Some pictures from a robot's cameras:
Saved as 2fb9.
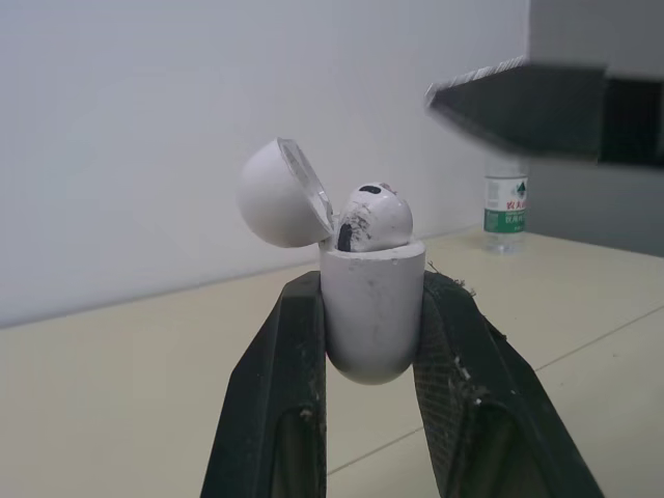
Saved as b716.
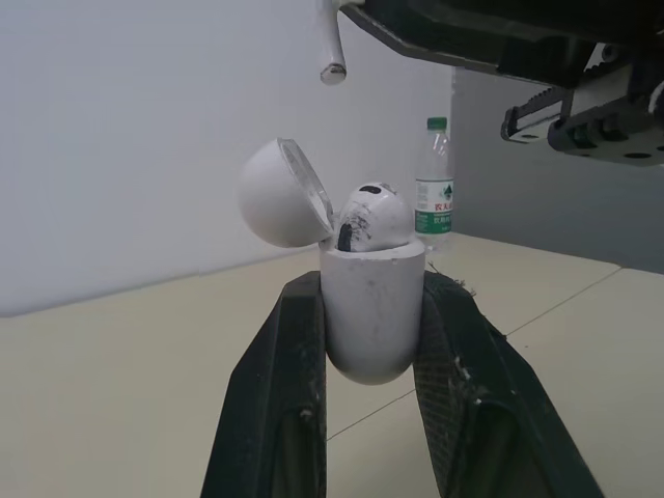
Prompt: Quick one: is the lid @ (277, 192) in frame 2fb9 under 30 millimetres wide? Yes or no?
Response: Yes.

